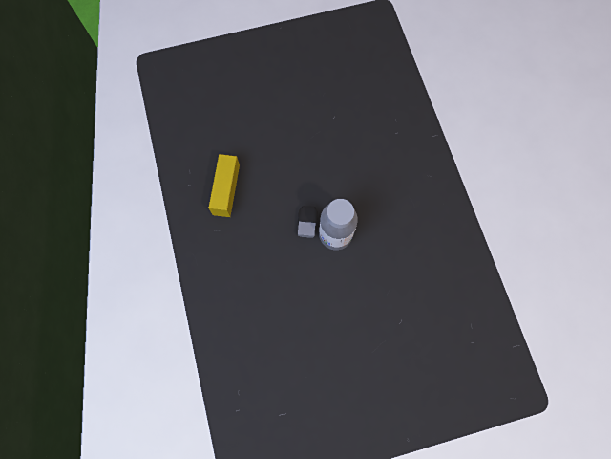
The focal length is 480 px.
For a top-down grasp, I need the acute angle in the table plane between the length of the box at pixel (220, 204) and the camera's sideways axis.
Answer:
Around 83°
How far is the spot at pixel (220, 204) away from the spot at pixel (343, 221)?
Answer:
Around 163 mm
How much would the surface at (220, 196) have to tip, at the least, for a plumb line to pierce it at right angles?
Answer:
Around 0°
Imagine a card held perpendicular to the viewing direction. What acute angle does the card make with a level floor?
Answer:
Around 17°
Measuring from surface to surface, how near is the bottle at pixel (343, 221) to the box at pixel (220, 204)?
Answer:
Around 116 mm
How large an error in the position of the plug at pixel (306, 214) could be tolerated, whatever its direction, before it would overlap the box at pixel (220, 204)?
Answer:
Around 87 mm
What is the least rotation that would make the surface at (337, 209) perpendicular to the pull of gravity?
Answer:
Around 0°
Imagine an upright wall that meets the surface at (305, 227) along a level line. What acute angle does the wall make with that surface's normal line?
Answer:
Around 2°
